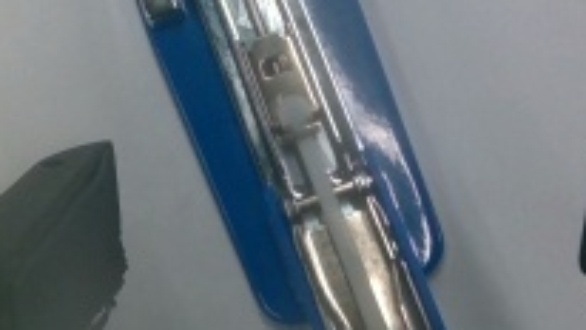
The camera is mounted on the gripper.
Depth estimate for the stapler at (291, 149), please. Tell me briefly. Its depth is about 13.3 centimetres.
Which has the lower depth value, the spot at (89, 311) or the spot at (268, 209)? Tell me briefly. That would be the spot at (89, 311).
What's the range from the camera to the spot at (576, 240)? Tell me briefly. It's about 15.7 centimetres away.
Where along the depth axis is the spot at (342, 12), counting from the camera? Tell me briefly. 16.3 centimetres, roughly.
